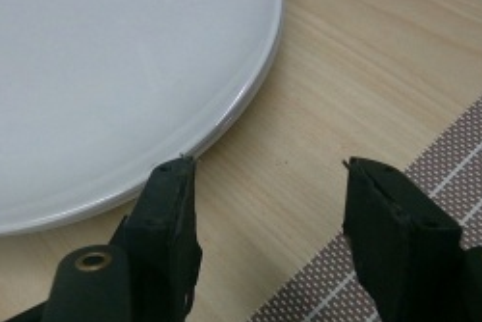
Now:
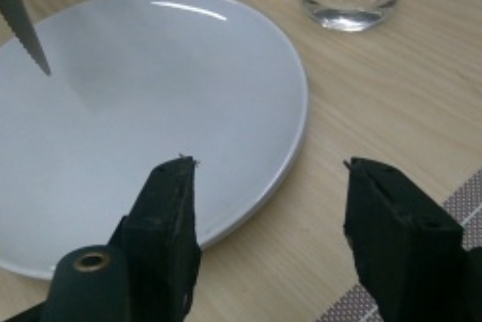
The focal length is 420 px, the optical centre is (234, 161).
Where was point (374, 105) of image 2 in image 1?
[367, 11]
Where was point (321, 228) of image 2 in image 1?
[302, 160]
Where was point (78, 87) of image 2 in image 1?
[4, 11]
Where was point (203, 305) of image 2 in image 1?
hidden
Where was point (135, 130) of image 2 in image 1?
[73, 56]
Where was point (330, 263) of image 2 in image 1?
[315, 201]
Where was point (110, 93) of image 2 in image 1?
[44, 15]
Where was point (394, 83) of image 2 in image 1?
out of view
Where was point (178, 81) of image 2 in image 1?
out of view
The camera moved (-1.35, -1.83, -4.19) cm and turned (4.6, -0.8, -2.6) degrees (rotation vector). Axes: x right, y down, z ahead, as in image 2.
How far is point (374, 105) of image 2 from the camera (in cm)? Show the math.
Same point in image 1: (367, 11)
Lens distortion: small
Corrected for the turn = (367, 11) rotated by (-4.6, 0.8, 2.6) degrees = (376, 54)
Disparity in y = 54 - 105 = -51 px
Pixels from centre = 54 - 161 = -107 px
Depth = (focal length * move down - pixels from centre * move ahead) / disparity = (420 * (-1.83) - (-107) * (-4.19)) / (-51) = (-768.6 - 448.33) / (-51) = -1216.93 / (-51) = 23.9 cm
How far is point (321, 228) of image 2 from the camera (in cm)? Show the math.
Same point in image 1: (302, 160)
Lens distortion: small
Corrected for the turn = (302, 160) rotated by (-4.6, 0.8, 2.6) degrees = (307, 197)
Disparity in y = 197 - 228 = -31 px
Pixels from centre = 197 - 161 = 36 px
Depth = (focal length * move down - pixels from centre * move ahead) / disparity = (420 * (-1.83) - 36 * (-4.19)) / (-31) = (-768.6 - (-150.84)) / (-31) = -617.76 / (-31) = 19.9 cm
